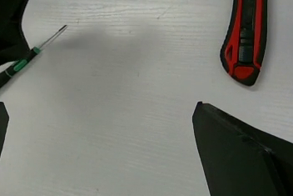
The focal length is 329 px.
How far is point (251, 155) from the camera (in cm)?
9.0
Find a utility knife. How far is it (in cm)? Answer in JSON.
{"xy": [247, 6], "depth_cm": 31.9}
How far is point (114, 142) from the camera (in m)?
0.363
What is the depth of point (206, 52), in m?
0.343
